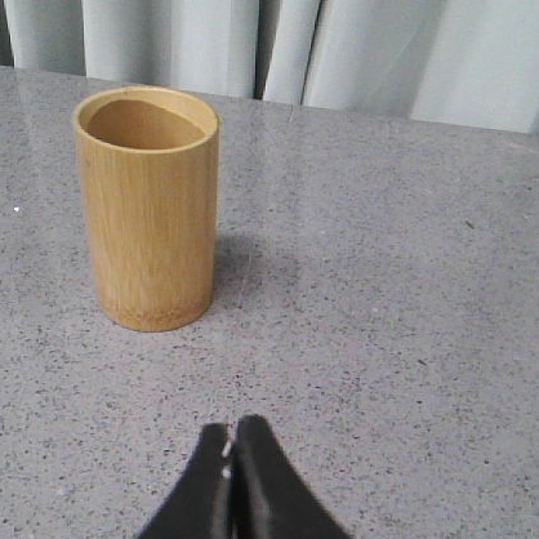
- Need to know how long the yellow-brown bamboo holder at [147, 138] is before moving on. (Unit: cm) Use a full sentence.
- The actual length of the yellow-brown bamboo holder at [147, 138] is close to 14.8cm.
- What would you say the width of the yellow-brown bamboo holder at [147, 138] is? (Unit: cm) Use a full sentence.
- The breadth of the yellow-brown bamboo holder at [147, 138] is about 7.4cm.
- How far does the camera sit from the yellow-brown bamboo holder at [147, 138]? (Unit: cm) Use a full sentence.
- By my estimate, the yellow-brown bamboo holder at [147, 138] is 39.7cm from the camera.
